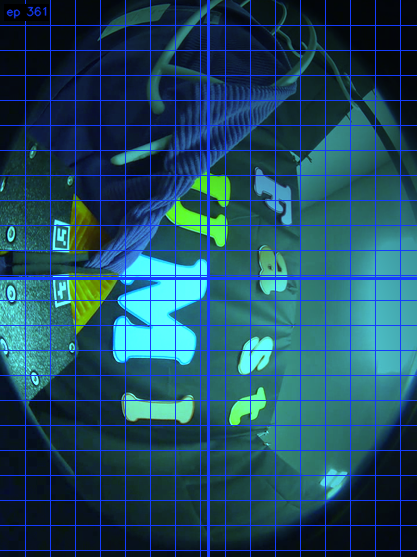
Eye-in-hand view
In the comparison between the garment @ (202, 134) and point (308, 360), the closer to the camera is the garment @ (202, 134).
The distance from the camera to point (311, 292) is 209.6 centimetres.
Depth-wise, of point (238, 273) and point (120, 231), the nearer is point (120, 231).
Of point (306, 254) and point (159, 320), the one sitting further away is point (306, 254).
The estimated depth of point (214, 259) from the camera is 70.2 centimetres.
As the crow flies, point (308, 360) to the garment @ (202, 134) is 257.2 centimetres.
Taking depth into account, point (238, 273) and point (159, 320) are 40.7 centimetres apart.
